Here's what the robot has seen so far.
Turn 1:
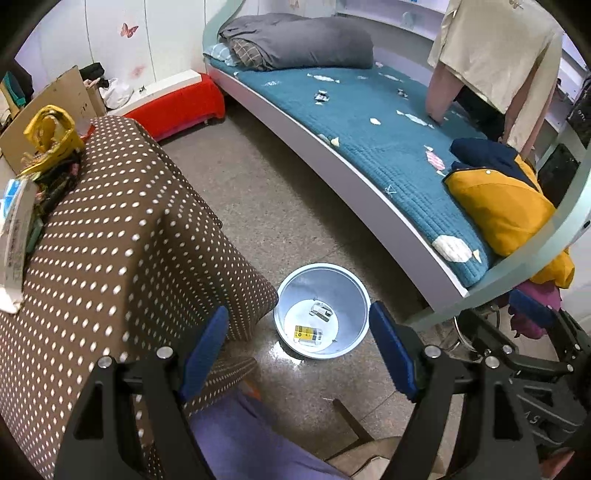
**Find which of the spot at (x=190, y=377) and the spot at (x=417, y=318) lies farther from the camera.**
It would be the spot at (x=417, y=318).

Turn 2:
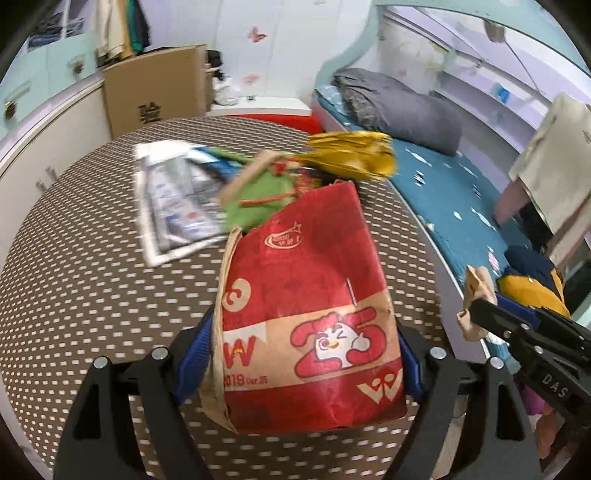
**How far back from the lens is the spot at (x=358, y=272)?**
3.4 inches.

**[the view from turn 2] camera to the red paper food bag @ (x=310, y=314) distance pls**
3.3 inches or so.

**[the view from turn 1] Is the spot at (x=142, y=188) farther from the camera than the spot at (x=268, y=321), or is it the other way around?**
The spot at (x=268, y=321), by depth.

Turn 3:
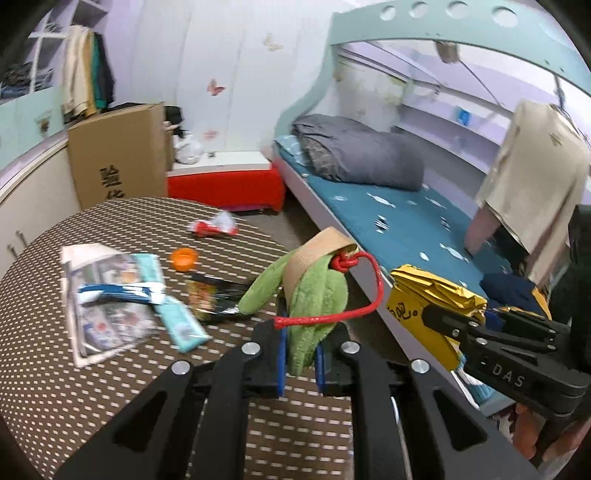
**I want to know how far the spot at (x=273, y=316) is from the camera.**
The camera is 8.6 inches from the spot at (x=273, y=316).

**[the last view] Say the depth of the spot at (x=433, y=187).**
The spot at (x=433, y=187) sits about 65.5 inches away.

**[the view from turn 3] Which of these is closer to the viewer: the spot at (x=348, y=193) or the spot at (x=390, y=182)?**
The spot at (x=348, y=193), I think.

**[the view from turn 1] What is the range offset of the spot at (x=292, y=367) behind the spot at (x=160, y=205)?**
Looks like 21.7 inches.

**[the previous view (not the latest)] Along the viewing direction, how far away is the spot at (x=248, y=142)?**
The camera is 11.7 inches from the spot at (x=248, y=142).

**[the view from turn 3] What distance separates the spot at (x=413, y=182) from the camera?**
It's 55.7 inches away.

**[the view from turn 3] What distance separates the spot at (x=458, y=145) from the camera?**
50.0 inches.

